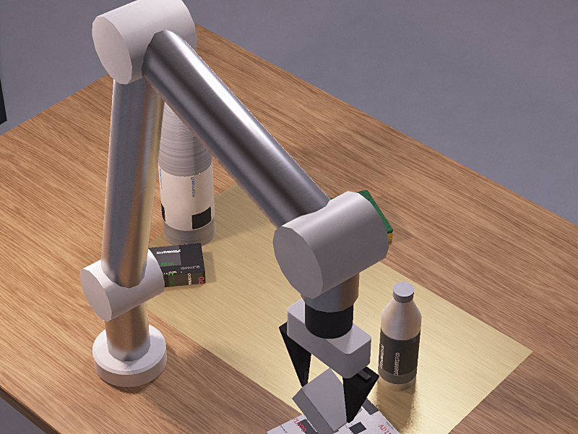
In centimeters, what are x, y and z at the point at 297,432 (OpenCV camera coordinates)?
(1.2, 30.8, 200.1)

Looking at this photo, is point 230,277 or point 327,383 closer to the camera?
point 327,383

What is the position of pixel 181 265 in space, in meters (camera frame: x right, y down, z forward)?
(-0.173, 0.079, 2.262)

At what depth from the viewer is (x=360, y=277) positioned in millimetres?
2281

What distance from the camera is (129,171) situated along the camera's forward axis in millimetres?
1785

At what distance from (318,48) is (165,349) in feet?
7.047

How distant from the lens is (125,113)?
5.598 ft

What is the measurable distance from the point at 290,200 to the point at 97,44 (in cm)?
33.1

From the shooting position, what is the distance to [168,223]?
231.2 centimetres

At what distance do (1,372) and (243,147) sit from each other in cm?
77.6

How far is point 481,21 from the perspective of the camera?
13.931 ft

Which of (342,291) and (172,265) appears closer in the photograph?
(342,291)

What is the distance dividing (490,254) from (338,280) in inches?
35.46

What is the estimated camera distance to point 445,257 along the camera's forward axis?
91.21 inches

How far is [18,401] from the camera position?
2081mm

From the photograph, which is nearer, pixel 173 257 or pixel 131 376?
pixel 131 376

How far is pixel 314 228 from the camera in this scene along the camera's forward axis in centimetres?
145.4

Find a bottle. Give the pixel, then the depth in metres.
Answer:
(185, 184), 2.241 metres
